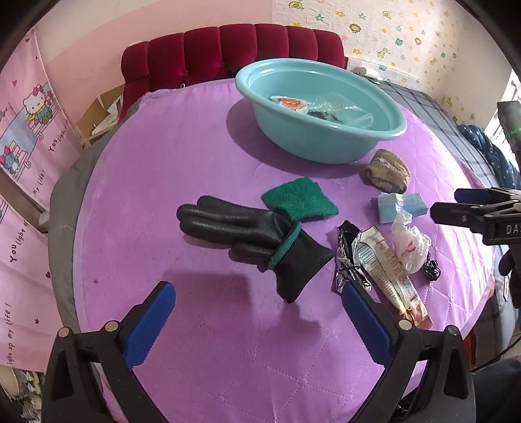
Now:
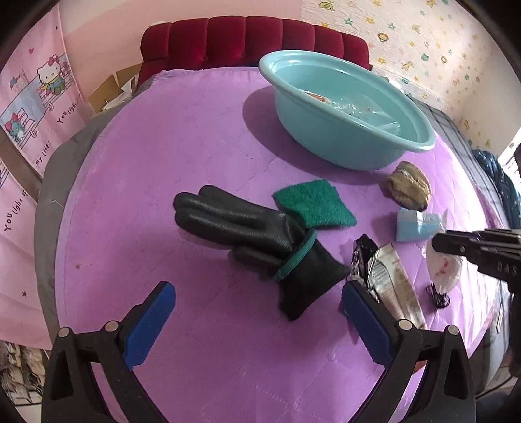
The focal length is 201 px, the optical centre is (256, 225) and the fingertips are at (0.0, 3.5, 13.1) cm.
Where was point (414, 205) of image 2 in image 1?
[394, 188]
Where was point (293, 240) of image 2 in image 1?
[282, 232]
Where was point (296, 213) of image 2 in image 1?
[282, 209]
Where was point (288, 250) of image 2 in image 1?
[277, 241]
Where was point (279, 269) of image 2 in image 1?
[271, 258]
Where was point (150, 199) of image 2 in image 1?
[154, 214]
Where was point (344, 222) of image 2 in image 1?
[327, 212]
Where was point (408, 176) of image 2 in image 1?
[385, 163]
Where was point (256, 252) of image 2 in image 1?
[251, 246]
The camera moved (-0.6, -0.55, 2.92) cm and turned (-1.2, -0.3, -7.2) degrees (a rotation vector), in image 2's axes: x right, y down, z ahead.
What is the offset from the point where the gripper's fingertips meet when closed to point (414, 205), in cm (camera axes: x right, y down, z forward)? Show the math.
In image 1: (394, 188)
Lens distortion: too large to triangulate
Depth ≈ 21.0 cm
Right of the camera ≈ 21.5 cm
Down from the camera ≈ -2.7 cm
Offset = (right, down, depth) − fingertips = (21.5, -2.7, 21.0) − (0.0, 3.5, 13.1) = (21.5, -6.2, 7.9) cm
Between the fingers? no
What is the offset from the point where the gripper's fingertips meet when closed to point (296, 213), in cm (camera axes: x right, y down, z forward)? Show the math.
In image 1: (282, 209)
Lens distortion: small
Without the rotation = (282, 209) rotated by (1.2, 0.3, 7.2) degrees = (285, 208)
Disparity in x = 285 − 296 = -11 px
Pixels from centre = 285 − 256 = 29 px
Depth = (focal length × move right − pixels from centre × move ahead) / disparity = (201 × (-0.6) − 29 × 2.92) / (-11) = (-120.6 − 84.68) / (-11) = -205.28 / (-11) = 18.7 cm
Right of the camera = (x − centre x) × depth / focal length = (296 − 256) × 18.7 / 201 = 3.7 cm
Down from the camera = (y − centre y) × depth / focal length = (213 − 225) × 18.7 / 201 = -1.1 cm
Offset = (right, down, depth) − fingertips = (3.7, -1.1, 18.7) − (0.0, 3.5, 13.1) = (3.7, -4.6, 5.6) cm
Between the fingers? no
